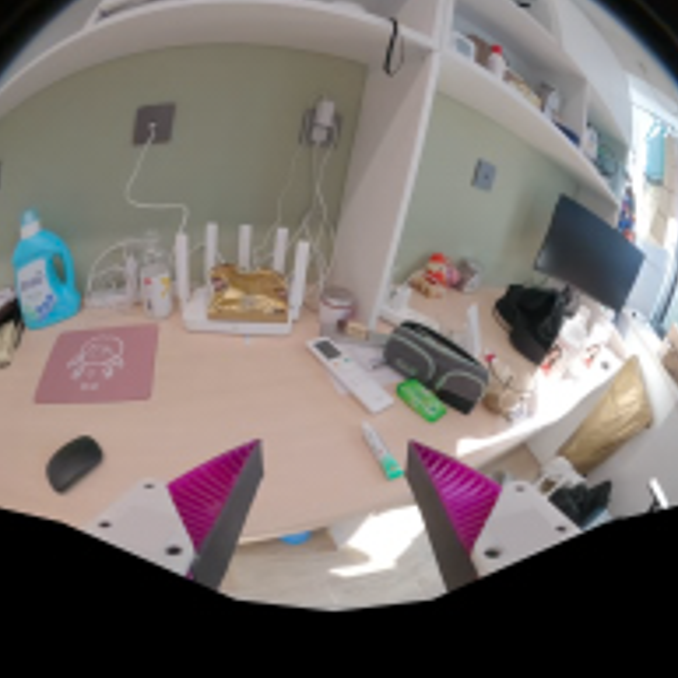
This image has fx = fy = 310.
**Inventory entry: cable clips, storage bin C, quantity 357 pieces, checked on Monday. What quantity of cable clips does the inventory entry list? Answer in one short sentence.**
The entry lists 357 pieces.

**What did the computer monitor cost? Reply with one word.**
Unknown

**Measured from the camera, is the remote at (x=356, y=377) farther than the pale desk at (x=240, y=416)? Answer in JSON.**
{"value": true}

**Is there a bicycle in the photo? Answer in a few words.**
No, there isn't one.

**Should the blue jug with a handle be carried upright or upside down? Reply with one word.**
Upright

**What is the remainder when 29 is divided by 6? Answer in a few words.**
The remainder is 5.

